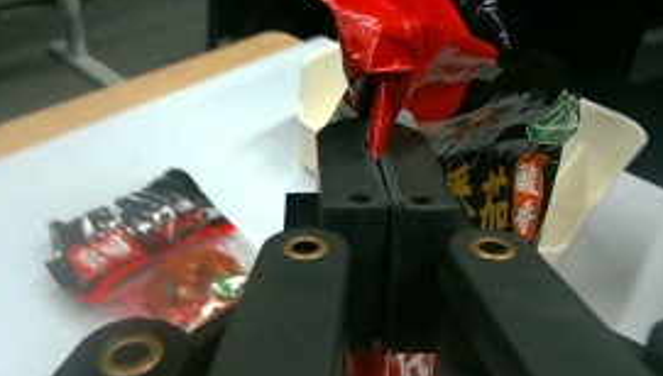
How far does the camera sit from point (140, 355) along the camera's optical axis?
6.0cm

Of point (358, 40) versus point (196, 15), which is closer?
point (358, 40)

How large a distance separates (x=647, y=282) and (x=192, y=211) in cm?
34.3

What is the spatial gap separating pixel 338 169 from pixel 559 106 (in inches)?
3.69

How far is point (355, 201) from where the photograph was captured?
3.40 inches

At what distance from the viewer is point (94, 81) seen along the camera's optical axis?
176.9 cm

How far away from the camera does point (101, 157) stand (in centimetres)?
43.4

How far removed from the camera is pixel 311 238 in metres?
0.079

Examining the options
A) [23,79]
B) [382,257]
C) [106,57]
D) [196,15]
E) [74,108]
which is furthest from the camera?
[196,15]

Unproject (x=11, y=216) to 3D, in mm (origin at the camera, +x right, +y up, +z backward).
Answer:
(-225, -20, -371)

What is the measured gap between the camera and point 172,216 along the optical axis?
1.227 ft

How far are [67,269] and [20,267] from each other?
4.3 centimetres

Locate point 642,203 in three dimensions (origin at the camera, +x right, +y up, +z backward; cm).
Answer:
(28.0, -1.4, -47.6)

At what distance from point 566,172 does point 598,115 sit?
4.9 centimetres

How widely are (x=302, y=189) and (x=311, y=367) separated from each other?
1.243 feet

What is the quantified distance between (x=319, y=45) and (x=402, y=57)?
1.890ft

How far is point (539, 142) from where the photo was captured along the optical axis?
0.160 m

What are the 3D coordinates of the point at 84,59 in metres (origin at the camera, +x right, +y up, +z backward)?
(-0.837, 0.435, -1.792)

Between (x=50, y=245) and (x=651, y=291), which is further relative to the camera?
(x=651, y=291)

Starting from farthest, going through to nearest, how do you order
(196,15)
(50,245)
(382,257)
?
(196,15), (50,245), (382,257)

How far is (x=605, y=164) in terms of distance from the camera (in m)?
0.404

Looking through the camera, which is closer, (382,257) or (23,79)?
(382,257)

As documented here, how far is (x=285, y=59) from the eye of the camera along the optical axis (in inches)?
24.30
